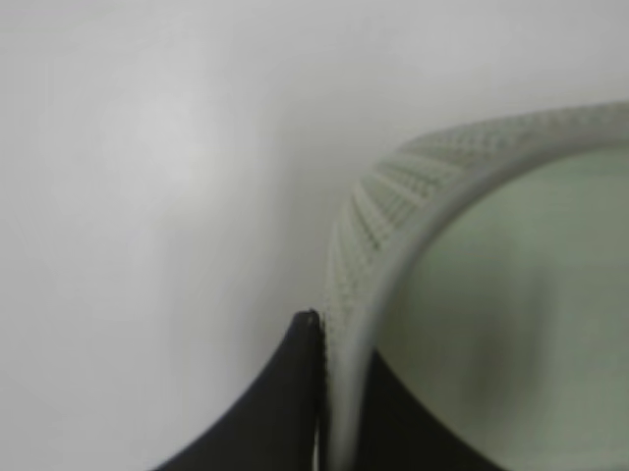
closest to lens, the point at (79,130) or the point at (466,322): The point at (466,322).
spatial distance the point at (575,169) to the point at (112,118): 196 millimeters.
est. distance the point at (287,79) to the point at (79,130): 99 millimeters.
